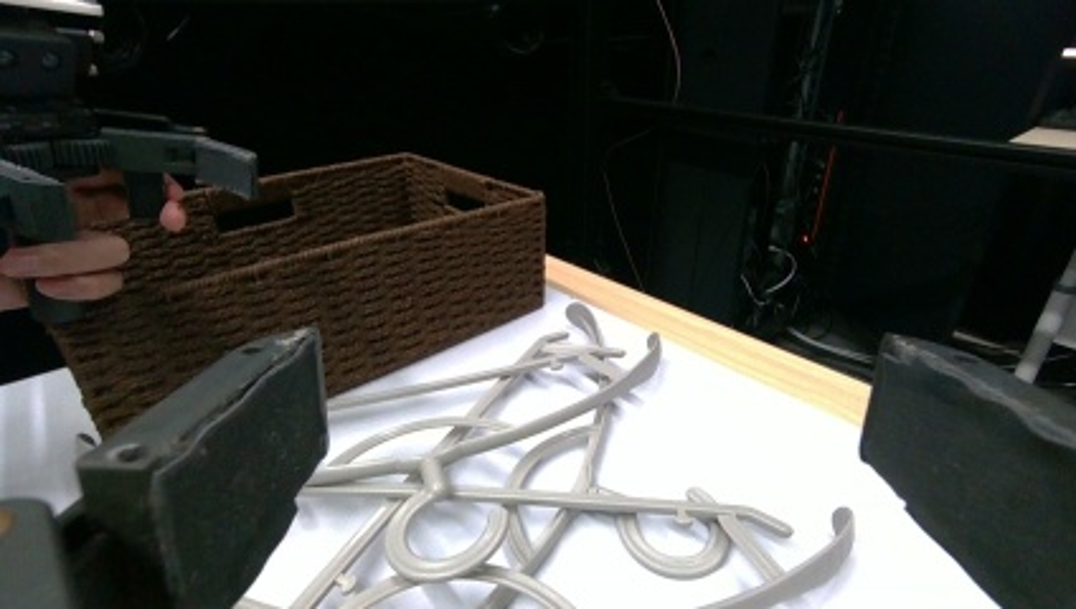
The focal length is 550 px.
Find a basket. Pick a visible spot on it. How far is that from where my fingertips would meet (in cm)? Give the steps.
Where the fingertips would meet: at (580, 346), depth ≈ 11.2 cm
Basket: at (397, 260), depth ≈ 43.8 cm
Forward = object depth - fingertip depth = 43.8 - 11.2 = 32.6 cm
Right of the fingertips ≈ -11.9 cm
Down from the fingertips ≈ -4.5 cm
Total distance = sqrt(forward^2 + right^2 + down^2) = sqrt(32.6^2 + (-11.9)^2 + (-4.5)^2) = 35.0 cm
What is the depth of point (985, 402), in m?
0.066
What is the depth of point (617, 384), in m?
0.407
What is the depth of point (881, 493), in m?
0.342
